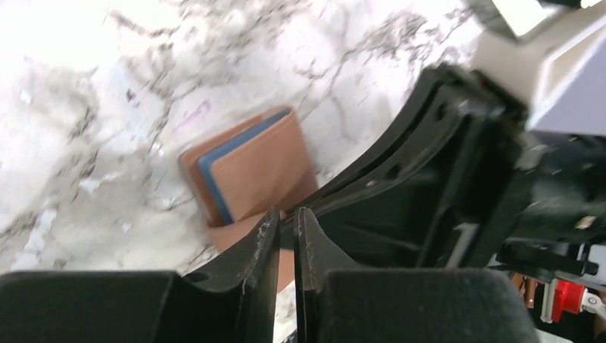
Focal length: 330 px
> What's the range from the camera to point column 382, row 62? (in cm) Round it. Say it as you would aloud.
twenty-nine centimetres
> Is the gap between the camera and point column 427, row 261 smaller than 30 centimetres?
yes
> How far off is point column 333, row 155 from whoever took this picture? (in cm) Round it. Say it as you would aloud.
twenty-six centimetres
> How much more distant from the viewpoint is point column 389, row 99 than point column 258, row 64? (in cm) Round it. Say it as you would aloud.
ten centimetres
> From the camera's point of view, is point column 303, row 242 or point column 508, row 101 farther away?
point column 508, row 101
